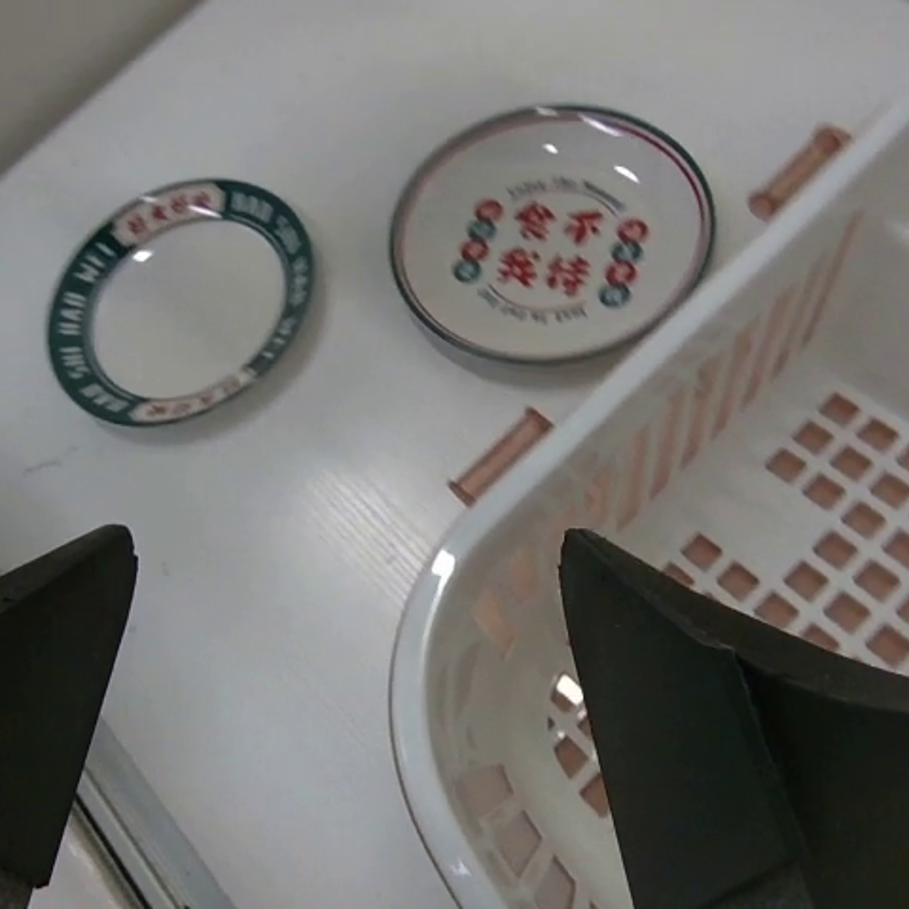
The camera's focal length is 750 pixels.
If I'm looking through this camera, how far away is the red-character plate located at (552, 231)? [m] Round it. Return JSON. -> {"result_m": 0.49}
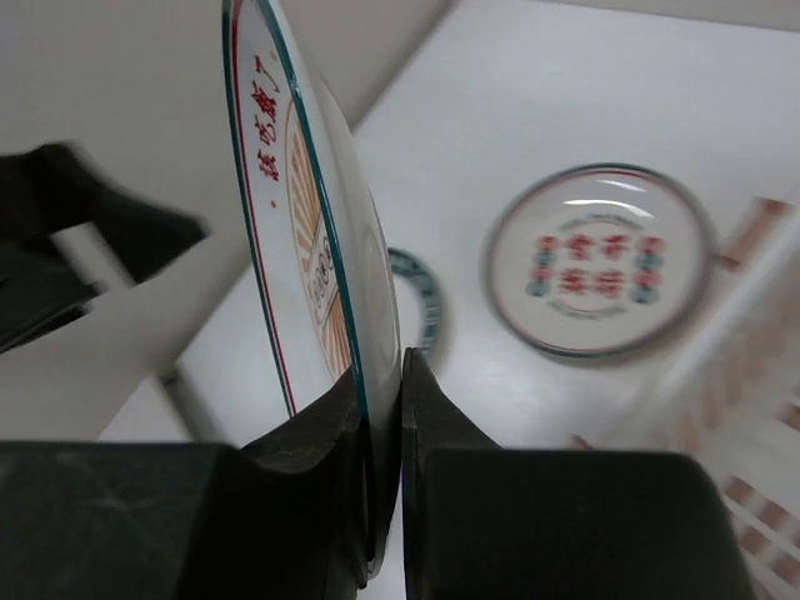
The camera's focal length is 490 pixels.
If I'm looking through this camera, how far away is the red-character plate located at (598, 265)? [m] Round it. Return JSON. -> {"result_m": 0.46}
